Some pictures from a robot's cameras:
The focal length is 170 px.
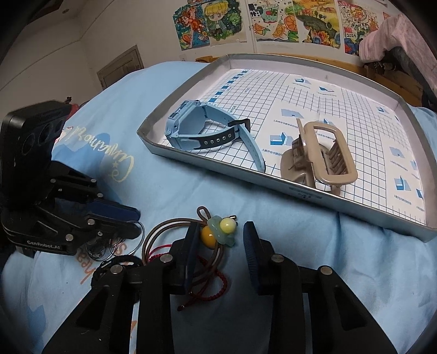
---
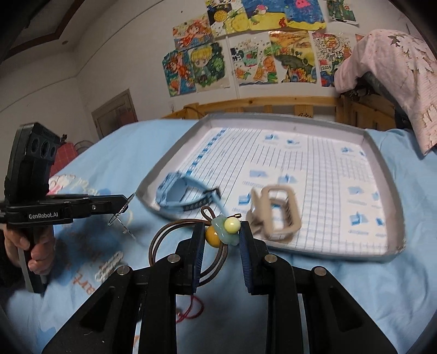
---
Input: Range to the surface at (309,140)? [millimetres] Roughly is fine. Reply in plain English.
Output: The surface at (309,140) sits about 273 millimeters away.
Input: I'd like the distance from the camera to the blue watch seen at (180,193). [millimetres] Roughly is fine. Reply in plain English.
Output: Looks like 218 millimeters.
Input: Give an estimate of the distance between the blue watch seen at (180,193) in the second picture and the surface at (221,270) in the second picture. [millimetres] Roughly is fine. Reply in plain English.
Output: My estimate is 114 millimeters.
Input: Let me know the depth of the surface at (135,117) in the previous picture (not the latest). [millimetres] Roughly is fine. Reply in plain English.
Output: Roughly 227 millimeters.
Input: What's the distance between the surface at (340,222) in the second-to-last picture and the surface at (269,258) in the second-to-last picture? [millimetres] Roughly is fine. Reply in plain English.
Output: Looks like 71 millimeters.
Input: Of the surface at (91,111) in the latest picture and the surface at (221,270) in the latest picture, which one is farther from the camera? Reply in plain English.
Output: I'd go with the surface at (91,111) in the latest picture.
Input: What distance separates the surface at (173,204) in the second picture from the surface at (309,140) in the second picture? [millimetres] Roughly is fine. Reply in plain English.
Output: Looks like 258 millimeters.
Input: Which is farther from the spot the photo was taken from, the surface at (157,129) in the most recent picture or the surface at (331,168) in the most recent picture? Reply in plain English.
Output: I'd go with the surface at (157,129) in the most recent picture.
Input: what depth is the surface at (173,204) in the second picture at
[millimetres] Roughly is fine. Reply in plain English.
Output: Roughly 199 millimeters.
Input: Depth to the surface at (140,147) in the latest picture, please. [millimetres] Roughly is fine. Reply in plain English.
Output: It's roughly 328 millimeters from the lens.
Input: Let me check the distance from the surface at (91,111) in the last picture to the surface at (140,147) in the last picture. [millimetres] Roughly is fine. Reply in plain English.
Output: Around 2210 millimeters.
